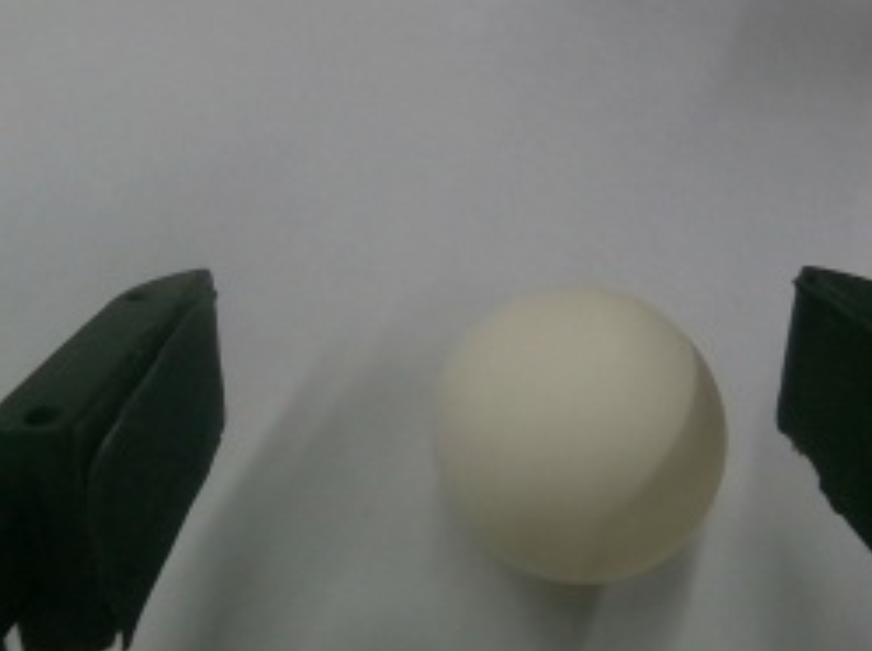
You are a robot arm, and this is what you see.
The width of the white ball is 4 centimeters.
The camera is separated from the white ball by 10 centimeters.
